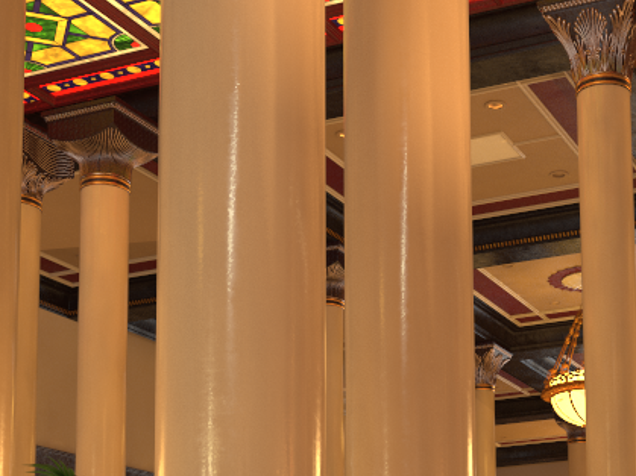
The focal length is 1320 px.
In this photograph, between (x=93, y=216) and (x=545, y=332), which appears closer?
(x=93, y=216)

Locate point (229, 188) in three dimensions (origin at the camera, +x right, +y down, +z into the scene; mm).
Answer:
(-178, -92, 2819)

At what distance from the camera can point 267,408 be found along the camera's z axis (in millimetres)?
2676

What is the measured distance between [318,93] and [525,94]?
8.17 metres

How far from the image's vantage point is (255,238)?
110 inches

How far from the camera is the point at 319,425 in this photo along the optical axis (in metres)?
2.76

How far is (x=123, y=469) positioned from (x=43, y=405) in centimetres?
553

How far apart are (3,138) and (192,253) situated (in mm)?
798

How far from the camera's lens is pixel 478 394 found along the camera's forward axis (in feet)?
54.9

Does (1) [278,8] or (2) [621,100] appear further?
(2) [621,100]

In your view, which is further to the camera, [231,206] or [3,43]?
[3,43]

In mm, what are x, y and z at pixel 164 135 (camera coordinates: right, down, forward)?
(-317, -200, 2958)

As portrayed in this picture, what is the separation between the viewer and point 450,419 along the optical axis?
3.42 meters

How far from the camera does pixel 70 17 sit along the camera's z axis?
10.1 meters

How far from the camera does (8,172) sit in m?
3.38

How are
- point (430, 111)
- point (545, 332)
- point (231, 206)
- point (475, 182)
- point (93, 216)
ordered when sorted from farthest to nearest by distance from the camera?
1. point (545, 332)
2. point (475, 182)
3. point (93, 216)
4. point (430, 111)
5. point (231, 206)

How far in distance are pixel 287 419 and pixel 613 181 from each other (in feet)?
20.4

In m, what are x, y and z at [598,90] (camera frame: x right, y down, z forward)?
(1.79, -0.96, 8.79)

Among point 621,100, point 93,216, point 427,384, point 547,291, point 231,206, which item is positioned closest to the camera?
point 231,206

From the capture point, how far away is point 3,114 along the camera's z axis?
341 cm

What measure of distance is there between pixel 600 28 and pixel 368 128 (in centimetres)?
551

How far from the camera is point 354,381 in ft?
11.5

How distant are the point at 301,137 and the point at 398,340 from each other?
76 centimetres
